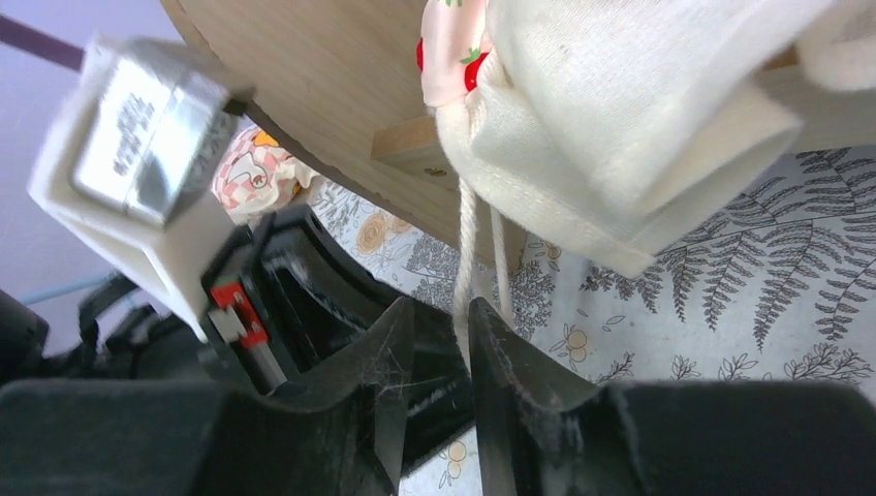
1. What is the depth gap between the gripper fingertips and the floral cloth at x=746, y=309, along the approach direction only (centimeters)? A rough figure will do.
approximately 2cm
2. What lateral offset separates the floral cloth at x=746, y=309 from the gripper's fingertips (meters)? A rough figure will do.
right 0.13m
